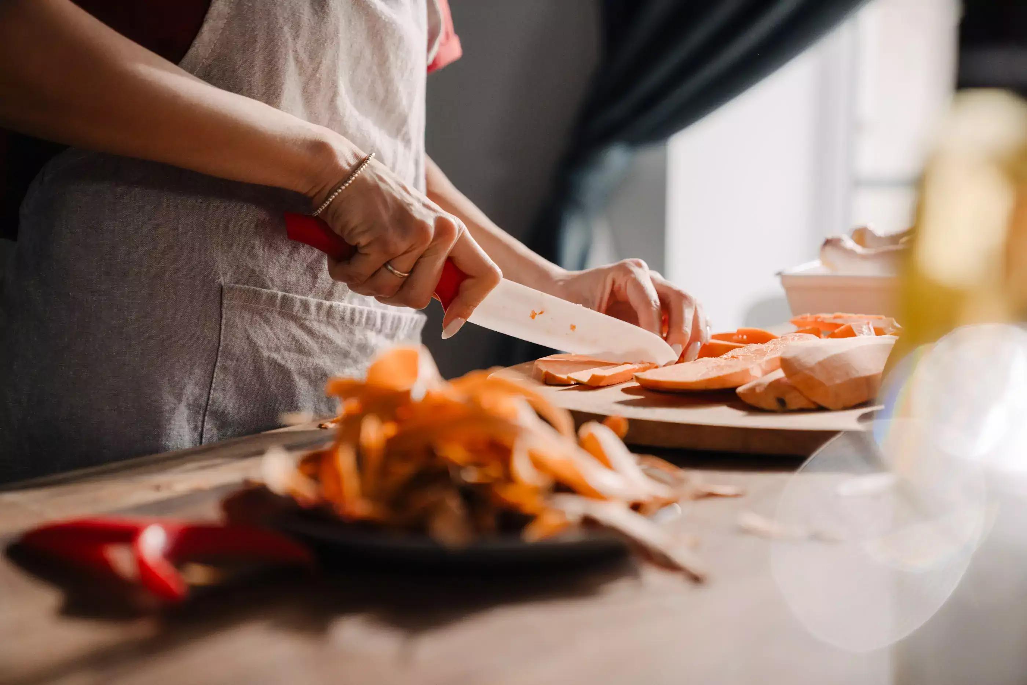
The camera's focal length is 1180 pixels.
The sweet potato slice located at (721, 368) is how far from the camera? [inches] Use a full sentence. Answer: The sweet potato slice located at (721, 368) sits 33.3 in from the camera.
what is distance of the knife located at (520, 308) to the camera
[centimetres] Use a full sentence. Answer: In this image, the depth of the knife located at (520, 308) is roughly 90.8 cm.
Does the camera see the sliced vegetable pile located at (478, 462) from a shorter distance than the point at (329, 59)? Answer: yes
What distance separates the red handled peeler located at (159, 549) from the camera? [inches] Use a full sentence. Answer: The z-distance from the camera to the red handled peeler located at (159, 549) is 20.2 in.
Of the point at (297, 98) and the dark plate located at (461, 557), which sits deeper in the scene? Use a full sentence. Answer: Ranking the point at (297, 98) and the dark plate located at (461, 557) by depth, the farther comes out as the point at (297, 98).
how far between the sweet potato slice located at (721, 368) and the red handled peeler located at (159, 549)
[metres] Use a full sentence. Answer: The real-world distance between the sweet potato slice located at (721, 368) and the red handled peeler located at (159, 549) is approximately 0.457 m.
